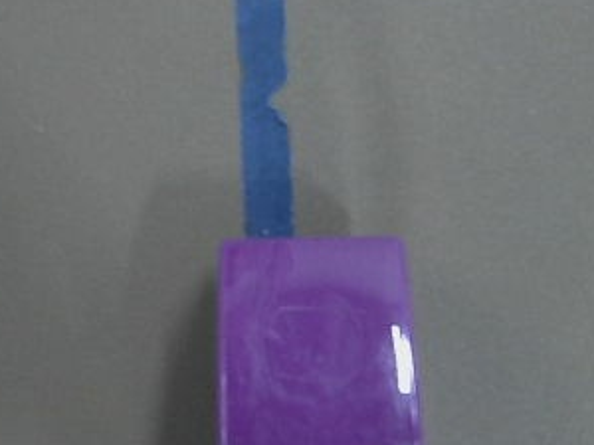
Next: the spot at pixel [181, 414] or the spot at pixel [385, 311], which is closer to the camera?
The spot at pixel [385, 311].

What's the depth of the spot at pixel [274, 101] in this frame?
18.3 cm.

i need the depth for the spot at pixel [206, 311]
18.3 cm.

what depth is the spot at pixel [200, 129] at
18.2 cm.

